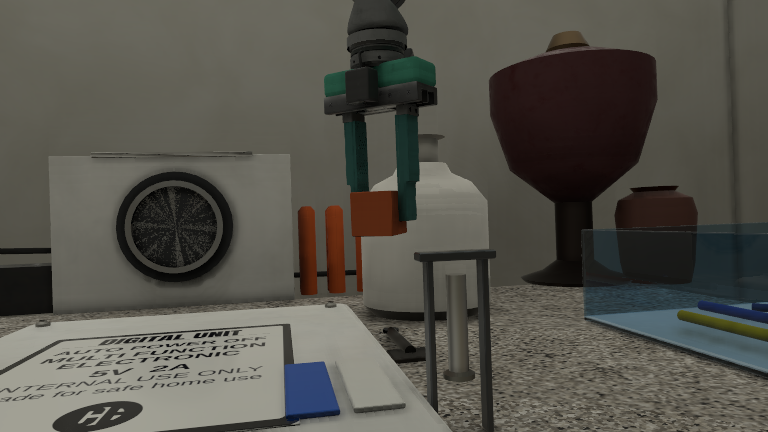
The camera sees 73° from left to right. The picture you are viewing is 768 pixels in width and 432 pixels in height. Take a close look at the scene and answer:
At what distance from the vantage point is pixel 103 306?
3.947ft

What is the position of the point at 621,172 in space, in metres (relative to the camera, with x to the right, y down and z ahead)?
(0.624, -0.114, 1.374)

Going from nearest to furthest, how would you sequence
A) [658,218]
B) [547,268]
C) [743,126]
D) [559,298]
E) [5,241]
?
1. [559,298]
2. [658,218]
3. [547,268]
4. [5,241]
5. [743,126]

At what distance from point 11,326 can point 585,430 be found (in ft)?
3.631

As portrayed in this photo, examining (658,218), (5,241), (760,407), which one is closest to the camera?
(760,407)

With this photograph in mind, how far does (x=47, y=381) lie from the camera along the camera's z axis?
0.497m

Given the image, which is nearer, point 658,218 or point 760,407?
point 760,407

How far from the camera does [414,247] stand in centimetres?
94.8

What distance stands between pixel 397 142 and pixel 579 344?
414mm

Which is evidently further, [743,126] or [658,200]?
[743,126]

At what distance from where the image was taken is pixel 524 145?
1373 mm

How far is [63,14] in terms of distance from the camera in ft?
5.690

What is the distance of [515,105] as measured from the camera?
1.354 meters

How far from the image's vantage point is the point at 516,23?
2.050 metres

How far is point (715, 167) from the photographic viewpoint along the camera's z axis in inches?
87.32

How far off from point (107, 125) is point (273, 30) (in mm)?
653

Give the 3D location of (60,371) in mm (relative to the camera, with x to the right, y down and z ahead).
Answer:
(-328, 158, 531)

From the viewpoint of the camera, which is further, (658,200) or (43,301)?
(658,200)

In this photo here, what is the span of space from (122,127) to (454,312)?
5.454ft

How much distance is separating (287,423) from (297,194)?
153.9 centimetres

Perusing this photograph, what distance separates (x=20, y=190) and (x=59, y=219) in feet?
2.254

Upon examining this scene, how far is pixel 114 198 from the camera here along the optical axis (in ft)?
3.973

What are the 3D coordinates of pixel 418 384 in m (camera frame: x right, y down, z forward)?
(0.039, 0.192, 0.597)
